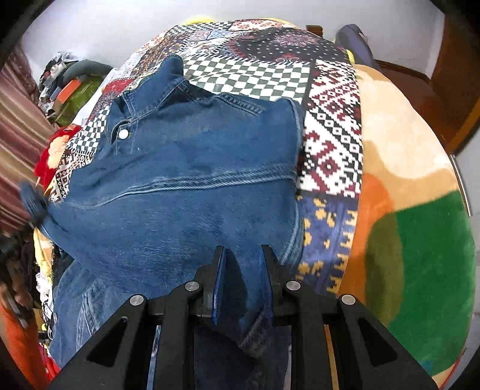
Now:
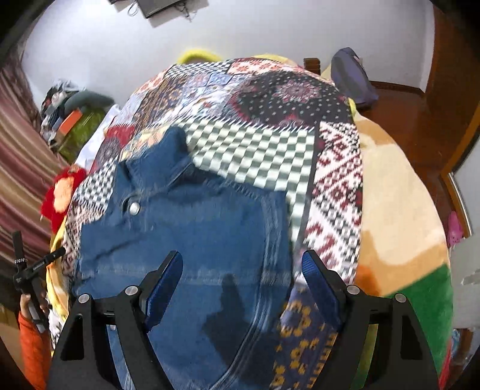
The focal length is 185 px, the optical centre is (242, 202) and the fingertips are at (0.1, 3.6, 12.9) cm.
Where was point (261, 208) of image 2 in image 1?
[253, 114]
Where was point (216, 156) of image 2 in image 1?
[210, 80]
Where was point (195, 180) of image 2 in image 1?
[187, 98]
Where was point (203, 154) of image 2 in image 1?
[198, 79]
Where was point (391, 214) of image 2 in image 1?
[394, 133]
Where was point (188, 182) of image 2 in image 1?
[179, 101]
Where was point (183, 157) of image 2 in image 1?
[177, 77]
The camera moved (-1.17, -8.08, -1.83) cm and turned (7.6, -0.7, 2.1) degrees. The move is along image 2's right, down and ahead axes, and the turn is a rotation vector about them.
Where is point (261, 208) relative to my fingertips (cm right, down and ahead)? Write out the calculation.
Same point in image 1: (253, 114)
Lens distortion: too large to triangulate
Estimated depth ≈ 22.6 cm
Right of the camera = (x - centre x) * depth / focal length = (261 - 242) * 22.6 / 185 = 2.3 cm
Down from the camera = (y - centre y) * depth / focal length = (208 - 202) * 22.6 / 185 = 0.7 cm
From the fingertips = (right, down, depth) - fingertips = (2.3, 0.7, 22.6) - (0.1, 3.6, 12.9) = (2.2, -2.9, 9.7) cm
Would the fingertips close on that exact spot? no
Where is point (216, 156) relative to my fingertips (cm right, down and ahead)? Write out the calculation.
Same point in image 1: (210, 80)
Lens distortion: too large to triangulate
Estimated depth ≈ 27.6 cm
Right of the camera = (x - centre x) * depth / focal length = (216 - 242) * 27.6 / 185 = -3.9 cm
Down from the camera = (y - centre y) * depth / focal length = (156 - 202) * 27.6 / 185 = -6.9 cm
From the fingertips = (right, down, depth) - fingertips = (-3.9, -6.9, 27.6) - (0.1, 3.6, 12.9) = (-4.0, -10.5, 14.7) cm
Would the fingertips close on that exact spot? no
